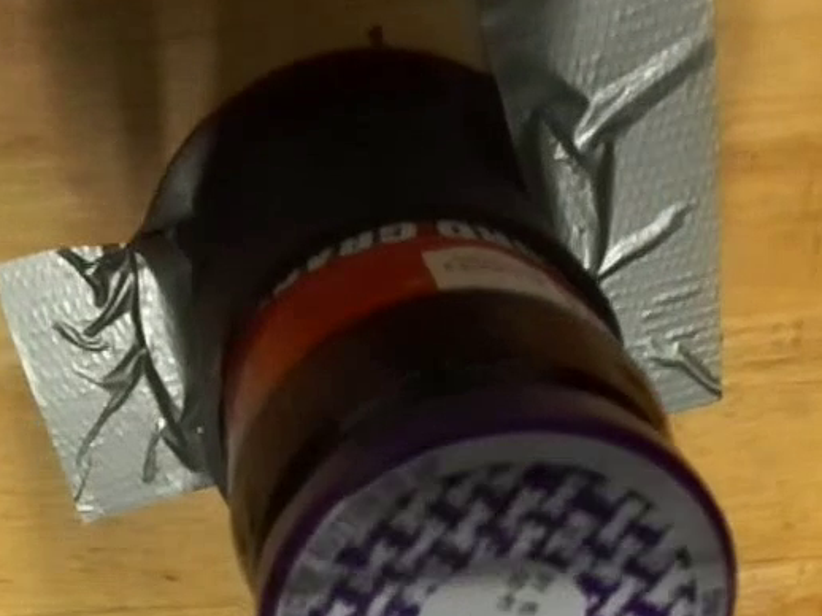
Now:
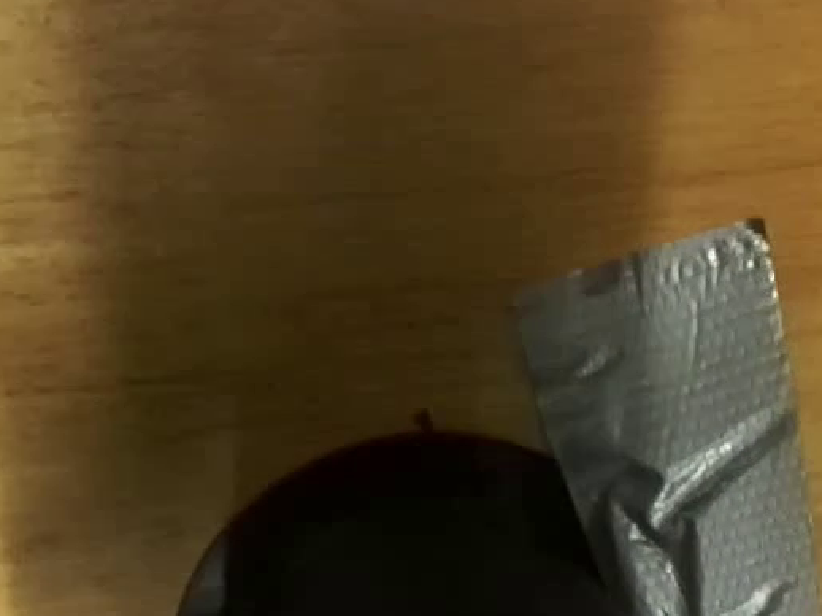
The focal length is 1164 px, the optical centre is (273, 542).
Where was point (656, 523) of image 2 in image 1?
[579, 144]
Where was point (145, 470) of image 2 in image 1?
[117, 75]
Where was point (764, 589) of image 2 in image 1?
[668, 210]
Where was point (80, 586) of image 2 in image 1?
[58, 187]
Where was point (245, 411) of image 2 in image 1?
[211, 19]
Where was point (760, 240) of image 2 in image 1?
out of view
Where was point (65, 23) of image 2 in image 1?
out of view
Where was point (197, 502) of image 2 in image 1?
[166, 108]
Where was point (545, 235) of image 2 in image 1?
out of view
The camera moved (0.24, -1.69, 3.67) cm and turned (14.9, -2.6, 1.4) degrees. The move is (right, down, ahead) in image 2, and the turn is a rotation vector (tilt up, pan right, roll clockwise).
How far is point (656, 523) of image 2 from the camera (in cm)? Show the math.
Match in image 1: (579, 144)
Lens distortion: small
Without the rotation = (579, 144) rotated by (-14.9, 2.6, -1.4) degrees = (613, 451)
Shift in y = 451 − 523 = -72 px
Pixels from centre = 451 − 542 = -91 px
Depth = (focal length × move down − pixels from centre × move ahead) ÷ shift = (1164 × (-1.69) − (-91) × 3.67) ÷ (-72) = (-1967.16 − (-333.97)) ÷ (-72) = -1633.19 ÷ (-72) = 22.7 cm
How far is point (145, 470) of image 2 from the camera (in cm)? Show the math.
Match in image 1: (117, 75)
Lens distortion: small
Without the rotation = (117, 75) rotated by (-14.9, 2.6, -1.4) degrees = (172, 404)
Shift in y = 404 − 470 = -66 px
Pixels from centre = 404 − 542 = -138 px
Depth = (focal length × move down − pixels from centre × move ahead) ÷ shift = (1164 × (-1.69) − (-138) × 3.67) ÷ (-66) = (-1967.16 − (-506.46)) ÷ (-66) = -1460.7 ÷ (-66) = 22.1 cm
